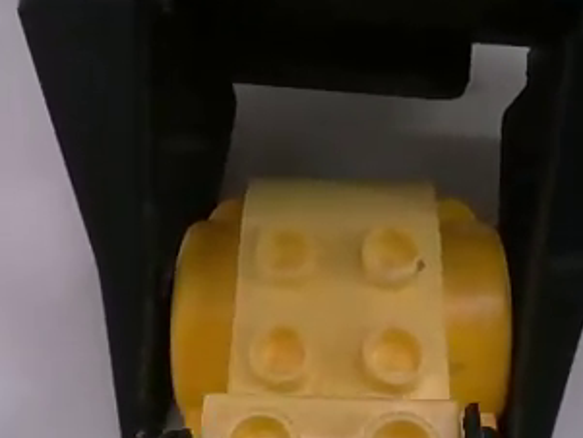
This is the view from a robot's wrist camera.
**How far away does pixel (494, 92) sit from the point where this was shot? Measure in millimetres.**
185 millimetres

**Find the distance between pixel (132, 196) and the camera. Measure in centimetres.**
12.0 centimetres

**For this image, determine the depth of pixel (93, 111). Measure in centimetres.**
11.6 centimetres

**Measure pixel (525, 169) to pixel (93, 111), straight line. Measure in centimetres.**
7.1 centimetres

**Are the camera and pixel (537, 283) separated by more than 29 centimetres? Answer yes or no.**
No

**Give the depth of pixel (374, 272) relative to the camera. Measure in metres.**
0.115 metres

